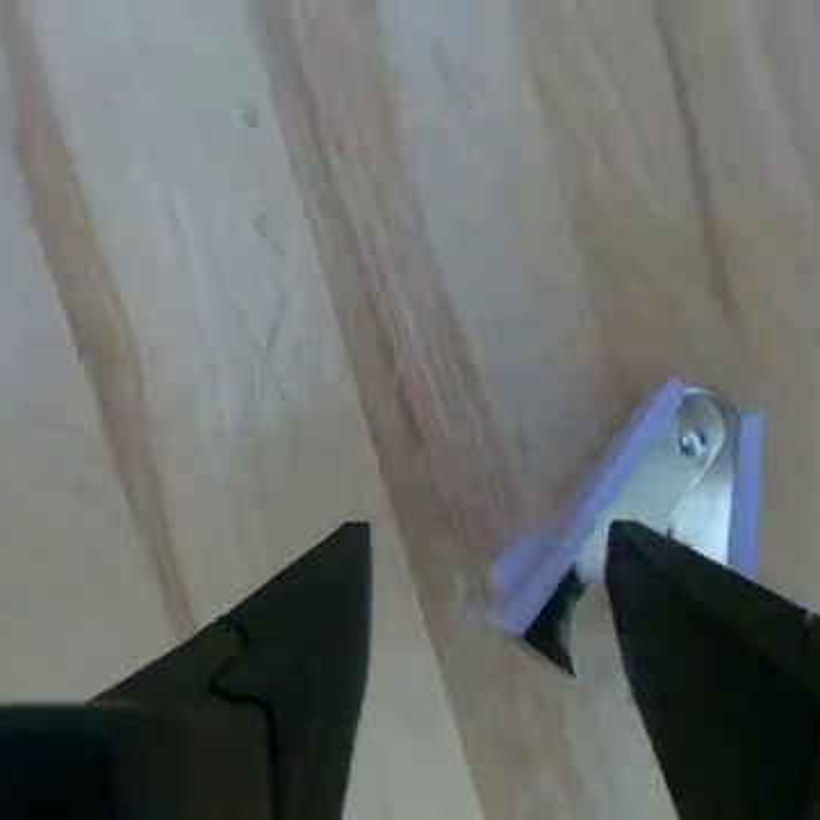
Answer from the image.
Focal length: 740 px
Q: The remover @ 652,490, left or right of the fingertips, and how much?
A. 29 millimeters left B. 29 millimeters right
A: B.
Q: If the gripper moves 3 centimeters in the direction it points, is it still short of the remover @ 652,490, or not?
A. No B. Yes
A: A.
